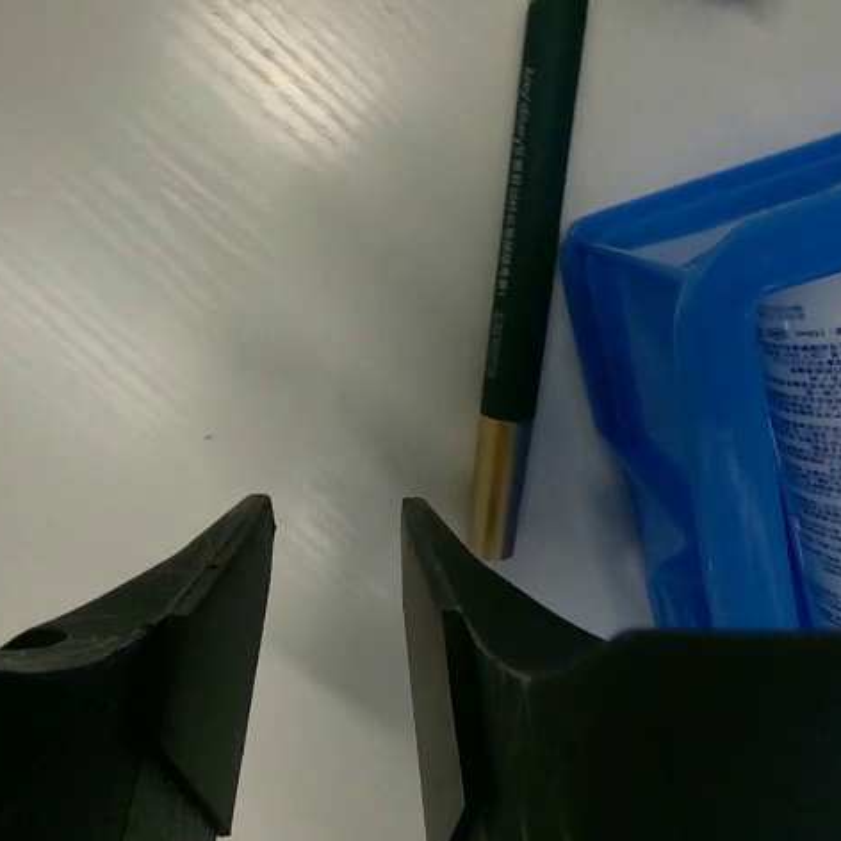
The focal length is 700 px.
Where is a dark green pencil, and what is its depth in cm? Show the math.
Pixel: (553, 36)
Endpoints: (497, 275), (553, 282)
Size in pixels = sqrt((553 - 497)^2 + (282 - 275)^2) = 56 px
Physical size ≈ 1.3 cm
Depth = focal length * physical size / size in pixels = 700 * 1.3 / 56 = 16.2 cm
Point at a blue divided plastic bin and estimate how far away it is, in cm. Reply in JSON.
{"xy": [695, 408], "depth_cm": 9.7}
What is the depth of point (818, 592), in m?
0.166
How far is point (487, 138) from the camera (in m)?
0.160
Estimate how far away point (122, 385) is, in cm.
18.1
